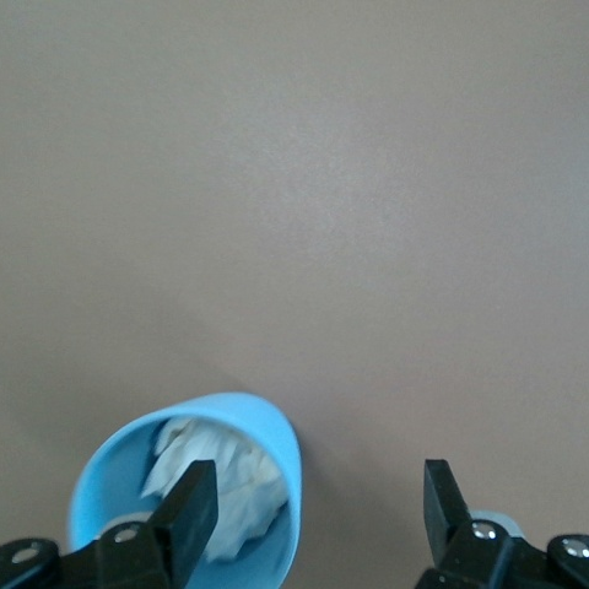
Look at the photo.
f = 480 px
The outermost cup at column 113, row 477, left of the hand or right of it?
left
